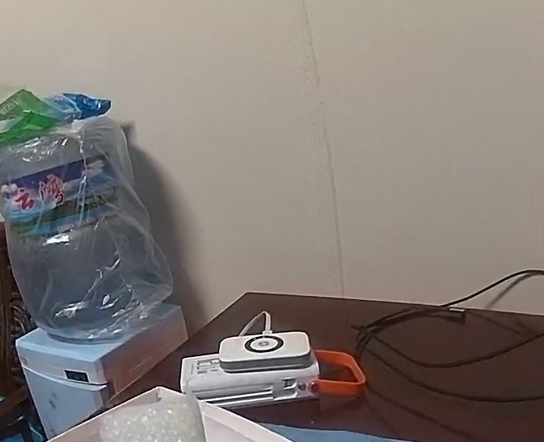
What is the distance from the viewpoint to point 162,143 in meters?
0.94

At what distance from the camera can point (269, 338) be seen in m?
0.53

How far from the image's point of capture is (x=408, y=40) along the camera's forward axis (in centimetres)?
70.5

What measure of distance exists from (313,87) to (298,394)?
0.49 m

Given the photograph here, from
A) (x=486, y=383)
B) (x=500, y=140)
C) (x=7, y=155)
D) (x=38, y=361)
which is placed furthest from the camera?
(x=38, y=361)

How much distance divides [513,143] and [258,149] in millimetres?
420

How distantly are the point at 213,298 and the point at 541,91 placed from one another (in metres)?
0.71

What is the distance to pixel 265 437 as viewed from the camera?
1.279 ft

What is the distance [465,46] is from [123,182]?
609 millimetres

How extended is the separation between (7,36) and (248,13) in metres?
0.65

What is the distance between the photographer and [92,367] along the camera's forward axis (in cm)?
76.2

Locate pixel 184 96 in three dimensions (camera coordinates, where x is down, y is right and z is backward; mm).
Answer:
(-235, -152, -891)

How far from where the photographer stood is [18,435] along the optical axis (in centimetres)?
95.6

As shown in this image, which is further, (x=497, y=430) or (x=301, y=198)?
(x=301, y=198)

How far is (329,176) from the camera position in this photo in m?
0.81

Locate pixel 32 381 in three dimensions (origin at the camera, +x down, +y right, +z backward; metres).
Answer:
(0.308, -0.477, -0.864)

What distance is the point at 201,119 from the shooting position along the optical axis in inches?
34.94

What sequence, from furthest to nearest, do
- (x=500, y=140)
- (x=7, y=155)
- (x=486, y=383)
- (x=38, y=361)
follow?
(x=38, y=361)
(x=7, y=155)
(x=500, y=140)
(x=486, y=383)

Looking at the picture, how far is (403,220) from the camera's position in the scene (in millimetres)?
774

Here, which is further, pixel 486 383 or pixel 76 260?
pixel 76 260

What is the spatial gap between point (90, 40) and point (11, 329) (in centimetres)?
75.1

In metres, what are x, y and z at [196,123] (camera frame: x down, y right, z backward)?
(-0.183, -0.130, -0.896)
